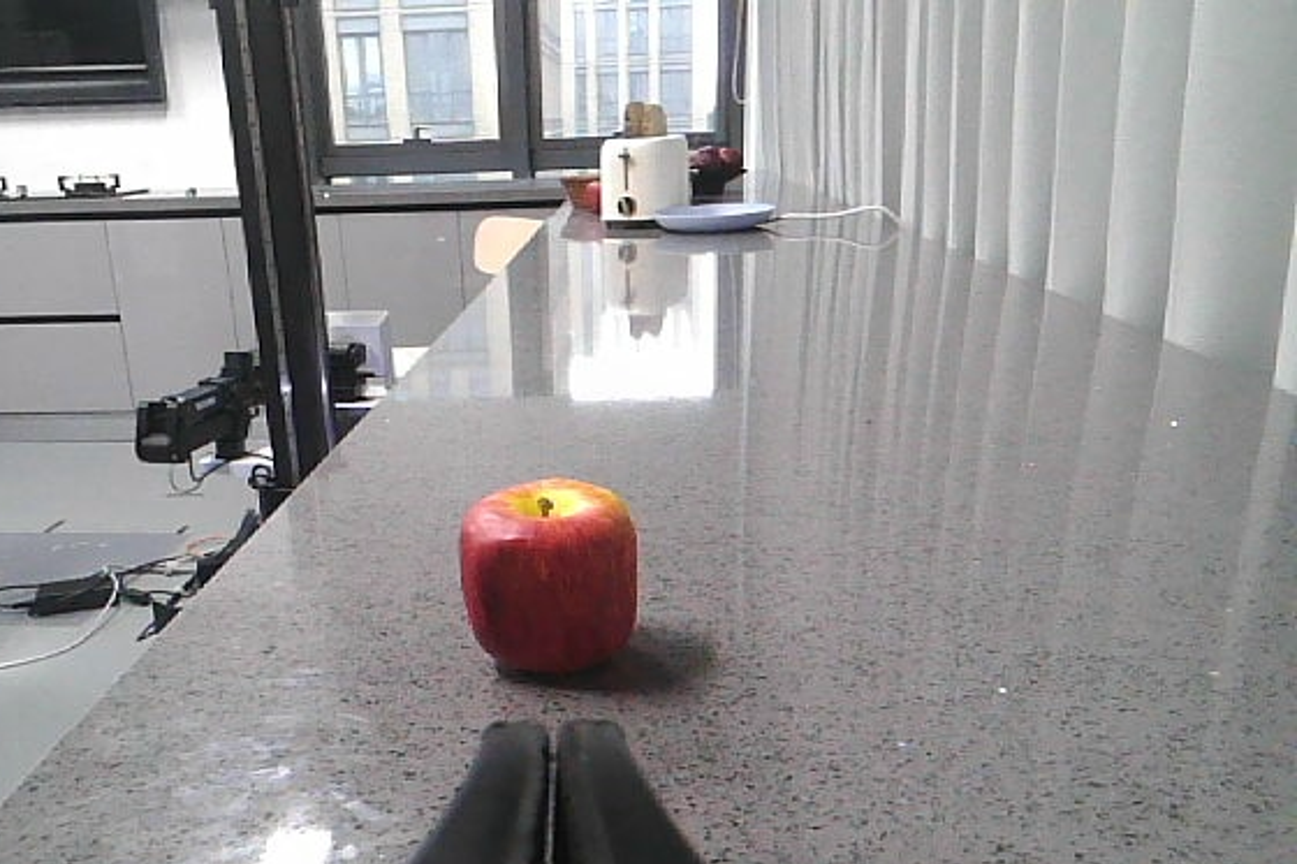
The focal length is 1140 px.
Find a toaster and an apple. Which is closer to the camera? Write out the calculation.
Toaster: pixel (647, 174), depth ≈ 216.5 cm
Apple: pixel (547, 575), depth ≈ 40.6 cm
Comparison: 40.6 < 216.5
Closer: apple
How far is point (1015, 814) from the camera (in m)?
0.34
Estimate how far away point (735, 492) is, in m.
0.65
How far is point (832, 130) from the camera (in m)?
2.68
